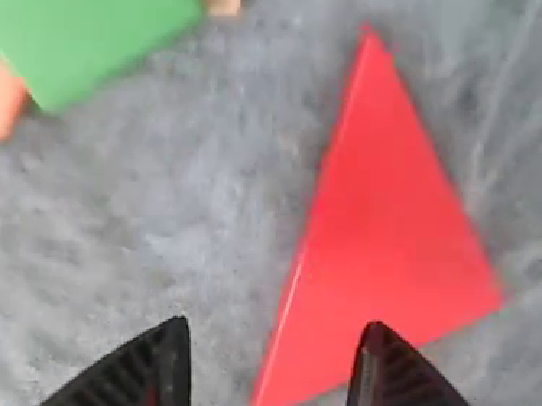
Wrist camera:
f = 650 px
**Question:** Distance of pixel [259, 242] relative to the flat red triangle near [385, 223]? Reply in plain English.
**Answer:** 2.9 cm or so.

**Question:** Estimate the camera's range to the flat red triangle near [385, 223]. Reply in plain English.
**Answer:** Its depth is about 15.1 cm.

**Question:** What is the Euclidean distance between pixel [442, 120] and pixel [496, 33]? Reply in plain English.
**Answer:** Approximately 2.0 cm.

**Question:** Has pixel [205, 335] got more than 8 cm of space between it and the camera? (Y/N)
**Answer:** Y

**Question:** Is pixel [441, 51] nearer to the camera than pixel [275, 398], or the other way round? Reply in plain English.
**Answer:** Pixel [441, 51] is closer to the camera.

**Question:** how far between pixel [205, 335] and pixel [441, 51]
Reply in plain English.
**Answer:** It comes to 8.5 cm.

